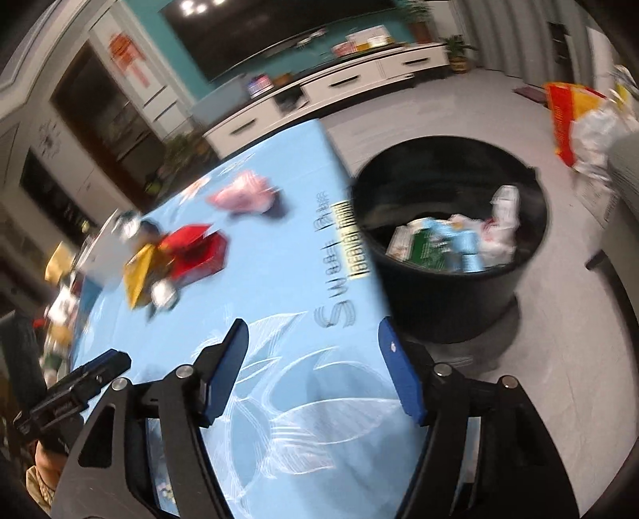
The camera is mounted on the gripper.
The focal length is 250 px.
In this image, the depth of the surface at [117, 206] is roughly two hundred twenty-one centimetres.
The surface at [281, 331] appears at a camera distance of twenty-one centimetres.
A string stretched from the black bin at pixel [451, 304] to the surface at [117, 206] would measure three hundred thirty-one centimetres.
The depth of the black bin at pixel [451, 304] is nineteen centimetres.
The range offset of the surface at [479, 131] beyond the surface at [257, 268] is sixty-one centimetres.
The range from the camera to the surface at [500, 295] is eighteen centimetres.
From the viewpoint of this photo, the surface at [326, 286] is twenty-two centimetres away.
The z-distance from the camera to the surface at [349, 422] is fourteen centimetres.
